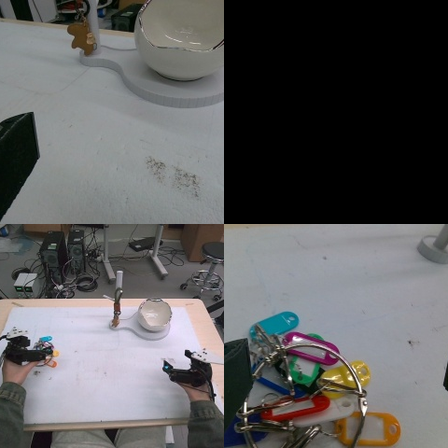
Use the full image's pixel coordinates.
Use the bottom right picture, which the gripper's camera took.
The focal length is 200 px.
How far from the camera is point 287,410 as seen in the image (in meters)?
0.14

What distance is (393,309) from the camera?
0.24m

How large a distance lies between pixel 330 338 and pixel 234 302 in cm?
10.3

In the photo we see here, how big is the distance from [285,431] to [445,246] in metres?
0.34

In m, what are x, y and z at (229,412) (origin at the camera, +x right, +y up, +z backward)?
(-0.037, -0.027, -0.069)

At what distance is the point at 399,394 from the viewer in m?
0.17

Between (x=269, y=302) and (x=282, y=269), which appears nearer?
(x=269, y=302)

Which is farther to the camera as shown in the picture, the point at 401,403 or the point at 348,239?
the point at 348,239

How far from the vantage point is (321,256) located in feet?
0.90

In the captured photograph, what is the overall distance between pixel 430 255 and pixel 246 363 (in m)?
0.32

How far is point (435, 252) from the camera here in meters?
0.31

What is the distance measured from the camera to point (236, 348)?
0.253 feet

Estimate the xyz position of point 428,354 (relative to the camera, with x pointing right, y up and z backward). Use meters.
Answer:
(0.093, -0.018, -0.206)

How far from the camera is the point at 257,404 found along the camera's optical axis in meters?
0.15

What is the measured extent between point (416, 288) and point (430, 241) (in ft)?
0.38

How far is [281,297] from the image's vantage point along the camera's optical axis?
215 mm

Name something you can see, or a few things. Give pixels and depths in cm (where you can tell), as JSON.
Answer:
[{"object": "teal tag", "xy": [278, 323], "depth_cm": 19.0}, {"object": "big metal ring", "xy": [350, 369]}, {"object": "orange tag", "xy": [369, 430], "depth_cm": 14.9}]

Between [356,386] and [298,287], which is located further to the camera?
[298,287]
